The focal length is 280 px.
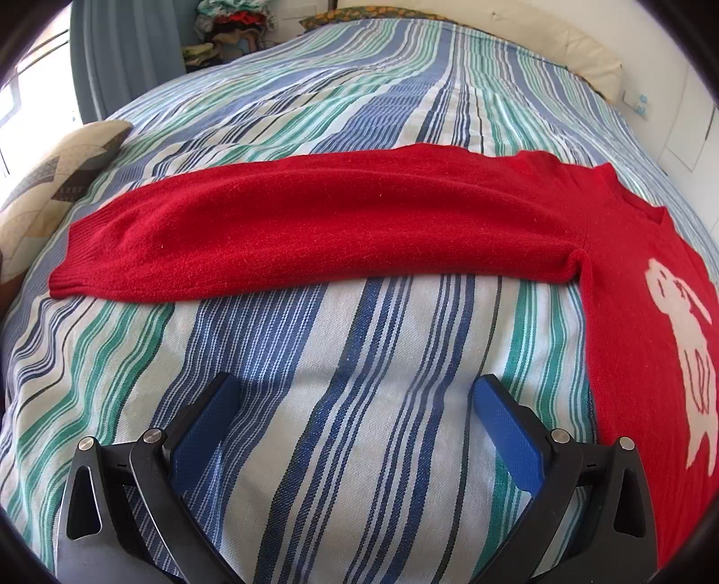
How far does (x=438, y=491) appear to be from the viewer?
0.068m

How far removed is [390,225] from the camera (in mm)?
120

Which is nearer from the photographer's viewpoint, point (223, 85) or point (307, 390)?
point (307, 390)

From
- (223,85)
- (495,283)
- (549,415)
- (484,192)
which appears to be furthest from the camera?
(223,85)

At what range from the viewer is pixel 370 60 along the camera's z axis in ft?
1.942

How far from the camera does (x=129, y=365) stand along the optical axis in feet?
0.280

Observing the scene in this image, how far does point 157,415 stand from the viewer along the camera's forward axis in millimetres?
77

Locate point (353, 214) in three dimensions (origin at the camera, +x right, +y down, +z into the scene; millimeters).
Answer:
(0, -38, 124)

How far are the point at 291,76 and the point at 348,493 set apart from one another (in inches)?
20.50

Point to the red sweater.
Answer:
(629, 279)

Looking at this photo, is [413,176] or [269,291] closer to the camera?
[269,291]

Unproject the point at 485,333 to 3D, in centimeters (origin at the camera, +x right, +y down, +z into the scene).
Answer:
(5.1, 1.4, 9.8)

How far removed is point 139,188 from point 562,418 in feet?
0.874

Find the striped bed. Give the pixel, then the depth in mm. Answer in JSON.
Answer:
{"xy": [359, 359], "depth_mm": 93}

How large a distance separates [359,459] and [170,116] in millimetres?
445

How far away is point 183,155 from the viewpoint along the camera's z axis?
180 millimetres

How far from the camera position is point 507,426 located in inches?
2.69

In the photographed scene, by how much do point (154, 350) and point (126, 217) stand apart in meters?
0.093

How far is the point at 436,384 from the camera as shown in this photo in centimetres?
8.8
